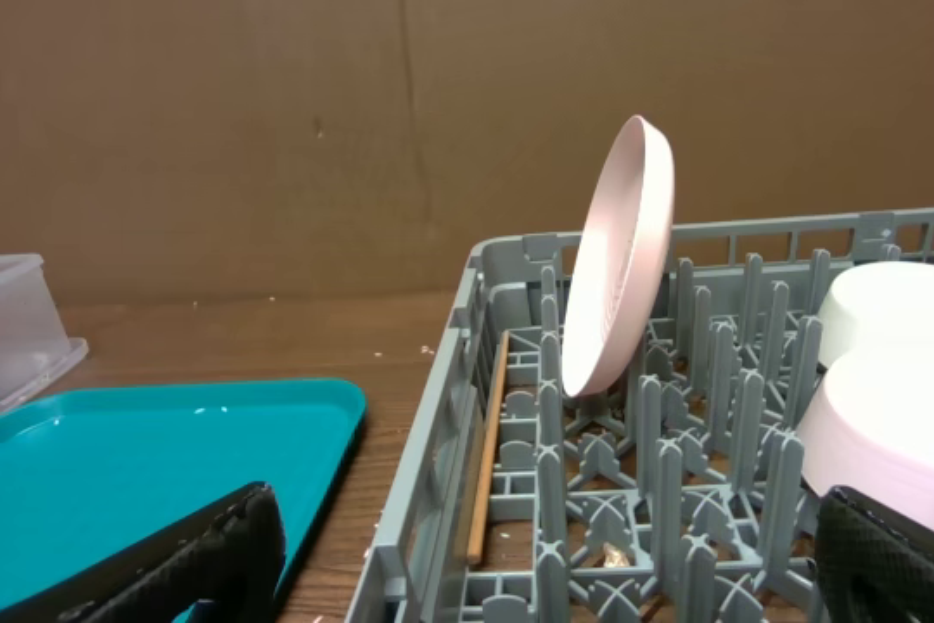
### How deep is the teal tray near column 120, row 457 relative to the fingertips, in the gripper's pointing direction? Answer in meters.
0.249 m

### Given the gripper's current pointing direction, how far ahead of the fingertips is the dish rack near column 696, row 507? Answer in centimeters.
16.5 cm

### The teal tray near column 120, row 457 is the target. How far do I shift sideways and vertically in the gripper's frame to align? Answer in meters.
Left by 0.312 m; down by 0.195 m

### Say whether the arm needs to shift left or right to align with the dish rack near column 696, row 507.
Right

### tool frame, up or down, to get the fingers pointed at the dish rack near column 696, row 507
Down

